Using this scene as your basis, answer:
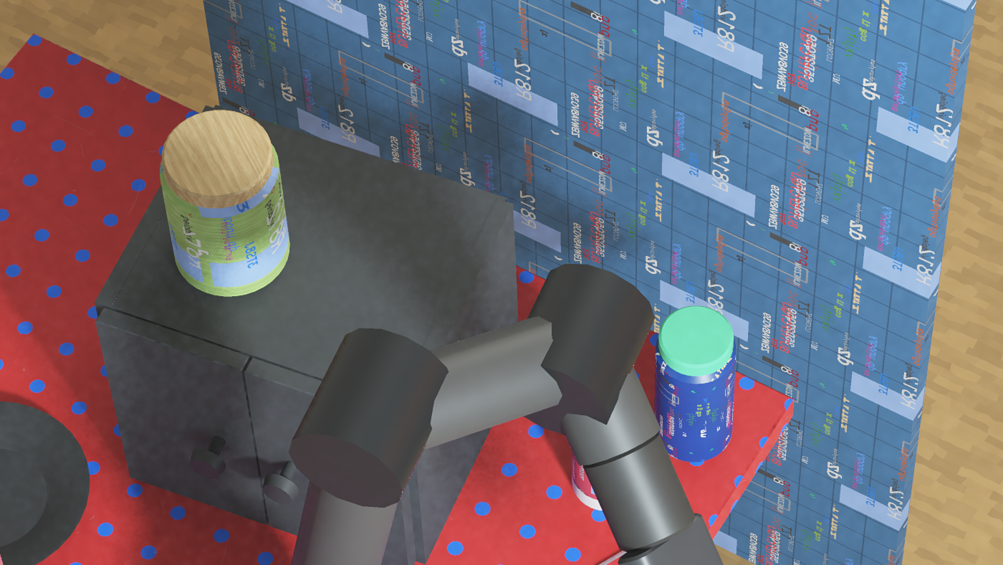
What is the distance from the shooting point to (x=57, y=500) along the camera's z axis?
9.111 feet

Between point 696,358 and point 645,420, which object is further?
point 696,358

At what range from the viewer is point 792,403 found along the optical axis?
2.826 meters

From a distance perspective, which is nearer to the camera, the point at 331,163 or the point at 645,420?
the point at 645,420

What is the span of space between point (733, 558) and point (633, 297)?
1.307 metres

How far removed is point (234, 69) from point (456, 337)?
0.865 m

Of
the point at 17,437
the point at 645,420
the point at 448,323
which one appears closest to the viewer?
the point at 645,420

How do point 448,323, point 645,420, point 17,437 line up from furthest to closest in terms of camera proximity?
point 17,437 → point 448,323 → point 645,420

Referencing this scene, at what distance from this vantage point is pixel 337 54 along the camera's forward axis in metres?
3.291

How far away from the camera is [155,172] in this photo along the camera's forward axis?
9.718 ft

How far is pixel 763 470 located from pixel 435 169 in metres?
0.439

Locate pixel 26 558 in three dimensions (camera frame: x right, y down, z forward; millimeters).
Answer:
(-366, 213, 2742)

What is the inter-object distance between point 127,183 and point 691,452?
1.770 feet

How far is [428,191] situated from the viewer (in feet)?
8.744

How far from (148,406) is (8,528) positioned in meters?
0.175

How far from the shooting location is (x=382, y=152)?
3.382 metres

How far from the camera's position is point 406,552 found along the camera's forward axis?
8.888 feet

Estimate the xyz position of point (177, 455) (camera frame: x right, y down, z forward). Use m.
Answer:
(-0.249, 0.133, 2.731)

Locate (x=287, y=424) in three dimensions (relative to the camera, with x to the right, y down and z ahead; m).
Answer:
(-0.158, 0.105, 2.620)

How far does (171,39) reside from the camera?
157.53 inches

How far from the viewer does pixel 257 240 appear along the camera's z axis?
256.5 centimetres

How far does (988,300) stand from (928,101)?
95.7 cm

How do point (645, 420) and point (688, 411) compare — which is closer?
point (645, 420)
